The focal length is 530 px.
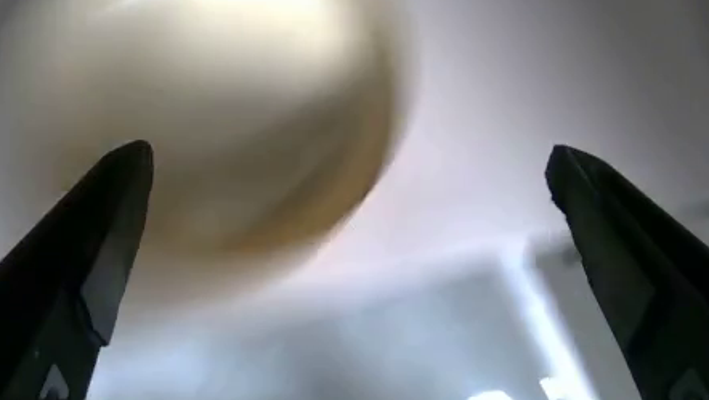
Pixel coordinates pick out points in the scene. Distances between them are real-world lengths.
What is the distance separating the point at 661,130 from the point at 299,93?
143 millimetres

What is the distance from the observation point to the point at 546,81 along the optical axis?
0.21 metres

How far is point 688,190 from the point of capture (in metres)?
0.21

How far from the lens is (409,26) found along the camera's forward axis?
21.8 cm

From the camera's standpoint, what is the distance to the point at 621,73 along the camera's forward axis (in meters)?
0.21

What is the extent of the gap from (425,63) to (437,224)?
6.6 cm

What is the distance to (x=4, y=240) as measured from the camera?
212 mm

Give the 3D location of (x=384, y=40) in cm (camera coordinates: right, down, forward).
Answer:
(1.2, -6.6, 21.7)

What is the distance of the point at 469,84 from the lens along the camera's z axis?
216 millimetres

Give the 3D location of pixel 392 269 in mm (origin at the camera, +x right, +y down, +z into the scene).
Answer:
(14, 27, 213)

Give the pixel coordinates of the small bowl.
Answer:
(206, 76)

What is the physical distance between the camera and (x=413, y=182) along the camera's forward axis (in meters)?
0.21

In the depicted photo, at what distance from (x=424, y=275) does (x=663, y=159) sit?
102 millimetres

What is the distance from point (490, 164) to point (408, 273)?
0.178 ft

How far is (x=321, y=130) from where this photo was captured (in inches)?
8.51
